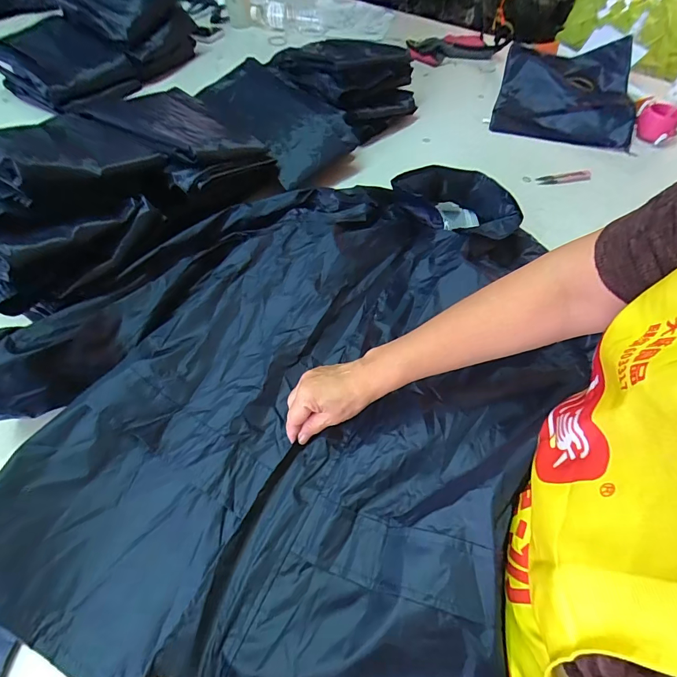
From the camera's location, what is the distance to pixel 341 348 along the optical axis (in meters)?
0.503

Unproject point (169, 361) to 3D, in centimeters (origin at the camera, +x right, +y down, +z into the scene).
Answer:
(-20.7, 2.8, 45.2)

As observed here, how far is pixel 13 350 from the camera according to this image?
0.384 metres

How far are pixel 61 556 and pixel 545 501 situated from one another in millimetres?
429

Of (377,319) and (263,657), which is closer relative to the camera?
(263,657)

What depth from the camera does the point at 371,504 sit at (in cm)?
39.3

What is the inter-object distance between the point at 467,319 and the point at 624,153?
716 mm

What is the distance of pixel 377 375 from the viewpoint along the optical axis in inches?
14.70

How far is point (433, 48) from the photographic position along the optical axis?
1042 millimetres

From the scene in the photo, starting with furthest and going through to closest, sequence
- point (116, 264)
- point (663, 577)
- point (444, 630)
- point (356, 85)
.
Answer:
point (356, 85) → point (116, 264) → point (444, 630) → point (663, 577)

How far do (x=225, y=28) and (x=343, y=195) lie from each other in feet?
3.249

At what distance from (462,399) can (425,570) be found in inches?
7.47

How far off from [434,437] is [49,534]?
39.8 cm

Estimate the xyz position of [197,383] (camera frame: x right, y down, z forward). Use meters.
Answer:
(-0.174, 0.056, 0.452)

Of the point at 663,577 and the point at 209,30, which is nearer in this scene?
the point at 663,577

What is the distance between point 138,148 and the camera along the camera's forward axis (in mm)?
512

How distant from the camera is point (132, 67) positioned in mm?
814

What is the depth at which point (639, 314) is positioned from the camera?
0.809 feet

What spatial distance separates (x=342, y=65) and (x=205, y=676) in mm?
944

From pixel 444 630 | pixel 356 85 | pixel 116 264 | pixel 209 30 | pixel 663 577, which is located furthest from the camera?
pixel 209 30

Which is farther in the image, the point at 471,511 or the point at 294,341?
the point at 294,341

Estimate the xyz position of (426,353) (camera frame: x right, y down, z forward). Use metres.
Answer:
(0.088, 0.015, 0.366)

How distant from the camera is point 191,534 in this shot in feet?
1.229
